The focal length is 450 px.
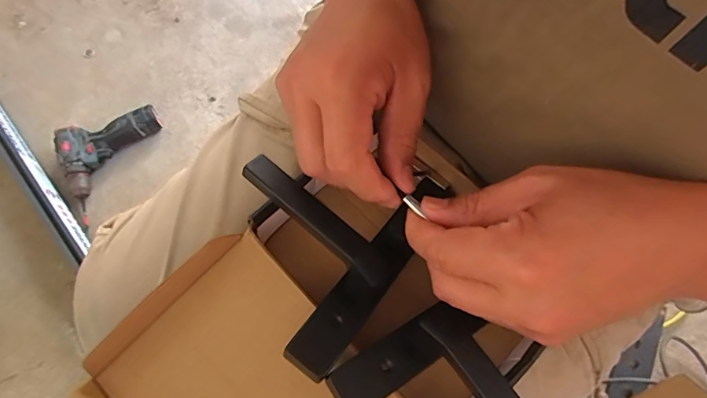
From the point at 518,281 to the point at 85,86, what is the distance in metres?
1.037

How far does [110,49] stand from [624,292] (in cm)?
109.4

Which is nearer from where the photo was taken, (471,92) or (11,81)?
(471,92)

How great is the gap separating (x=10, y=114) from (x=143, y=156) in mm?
309

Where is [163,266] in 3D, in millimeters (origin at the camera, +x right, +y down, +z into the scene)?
(-135, 48, 312)

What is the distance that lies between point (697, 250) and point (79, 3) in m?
1.264

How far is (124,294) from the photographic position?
1.032 ft

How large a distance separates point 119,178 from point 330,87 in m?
0.802

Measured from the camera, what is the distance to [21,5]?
1044 mm

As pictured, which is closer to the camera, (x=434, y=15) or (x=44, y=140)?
(x=434, y=15)

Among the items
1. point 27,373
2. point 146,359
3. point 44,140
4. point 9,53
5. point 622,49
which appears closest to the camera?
point 622,49

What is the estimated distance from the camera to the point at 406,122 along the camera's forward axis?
27.4cm

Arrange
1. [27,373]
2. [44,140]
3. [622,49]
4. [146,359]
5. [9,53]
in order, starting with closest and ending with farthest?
1. [622,49]
2. [146,359]
3. [27,373]
4. [44,140]
5. [9,53]

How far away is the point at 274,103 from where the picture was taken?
14.79 inches

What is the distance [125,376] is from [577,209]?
279 mm

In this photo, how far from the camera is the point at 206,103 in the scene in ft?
3.130

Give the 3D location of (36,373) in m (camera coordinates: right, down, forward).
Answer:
(-0.574, 0.316, 0.787)

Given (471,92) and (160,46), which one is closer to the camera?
(471,92)

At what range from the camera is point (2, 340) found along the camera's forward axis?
810mm

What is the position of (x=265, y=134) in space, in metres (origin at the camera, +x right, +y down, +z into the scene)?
(-0.072, -0.052, 0.367)

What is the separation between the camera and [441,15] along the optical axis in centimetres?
29.3

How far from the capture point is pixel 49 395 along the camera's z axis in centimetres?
77.6

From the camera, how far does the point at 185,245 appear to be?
318 millimetres
